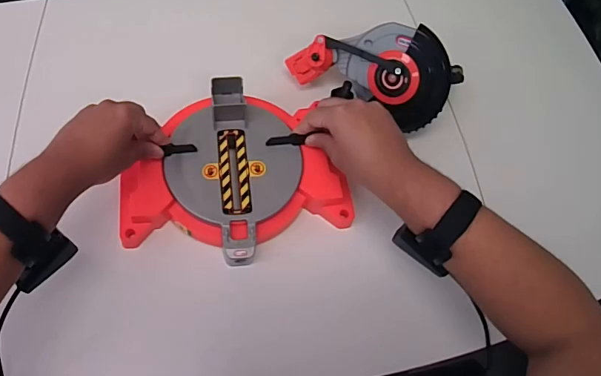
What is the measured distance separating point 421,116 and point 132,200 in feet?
1.159

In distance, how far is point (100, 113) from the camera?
1.272 ft

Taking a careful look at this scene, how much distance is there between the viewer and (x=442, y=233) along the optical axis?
0.401 meters

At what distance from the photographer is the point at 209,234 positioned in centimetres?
46.9

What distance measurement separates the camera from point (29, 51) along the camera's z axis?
55.7cm

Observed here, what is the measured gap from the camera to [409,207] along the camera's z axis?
1.353ft

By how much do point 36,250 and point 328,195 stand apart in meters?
0.304

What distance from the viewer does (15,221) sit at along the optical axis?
0.317 m

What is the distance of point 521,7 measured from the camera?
0.770 m

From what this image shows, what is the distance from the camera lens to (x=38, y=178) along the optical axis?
33.3 cm

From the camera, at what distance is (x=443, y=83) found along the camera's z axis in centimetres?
52.1

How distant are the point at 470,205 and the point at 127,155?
0.326 m

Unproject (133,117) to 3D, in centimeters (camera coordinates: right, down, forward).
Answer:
(-15.7, -6.4, 40.4)

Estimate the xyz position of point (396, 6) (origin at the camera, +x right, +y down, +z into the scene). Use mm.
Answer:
(167, -286, 693)

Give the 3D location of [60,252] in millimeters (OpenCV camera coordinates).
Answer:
(-215, 67, 374)
